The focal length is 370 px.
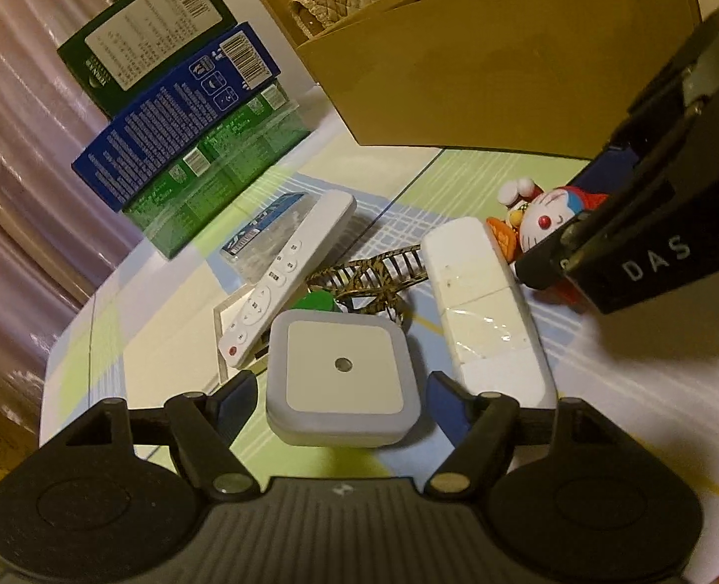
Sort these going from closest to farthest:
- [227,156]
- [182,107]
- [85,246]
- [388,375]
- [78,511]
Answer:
[78,511] → [388,375] → [182,107] → [227,156] → [85,246]

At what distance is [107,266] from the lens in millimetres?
1183

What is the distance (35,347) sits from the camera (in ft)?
3.502

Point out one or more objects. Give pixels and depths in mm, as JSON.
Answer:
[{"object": "square night light", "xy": [344, 377], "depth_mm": 145}]

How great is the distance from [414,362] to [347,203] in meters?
0.120

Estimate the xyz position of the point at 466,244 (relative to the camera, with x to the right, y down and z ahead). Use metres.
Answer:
(0.053, -0.024, 0.179)

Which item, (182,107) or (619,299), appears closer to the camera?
(619,299)

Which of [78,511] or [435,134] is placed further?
[435,134]

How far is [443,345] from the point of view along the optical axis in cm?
18.5

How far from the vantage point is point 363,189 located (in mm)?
319

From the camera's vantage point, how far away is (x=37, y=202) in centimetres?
92.2

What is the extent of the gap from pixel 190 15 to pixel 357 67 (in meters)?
0.247

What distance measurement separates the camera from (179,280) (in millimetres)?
387

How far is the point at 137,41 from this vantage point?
0.297 metres

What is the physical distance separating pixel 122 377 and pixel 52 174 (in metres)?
1.177

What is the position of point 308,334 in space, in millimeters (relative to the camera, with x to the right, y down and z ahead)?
(-22, 18, 156)

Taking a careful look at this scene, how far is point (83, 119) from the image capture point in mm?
944

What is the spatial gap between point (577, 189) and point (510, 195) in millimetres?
42
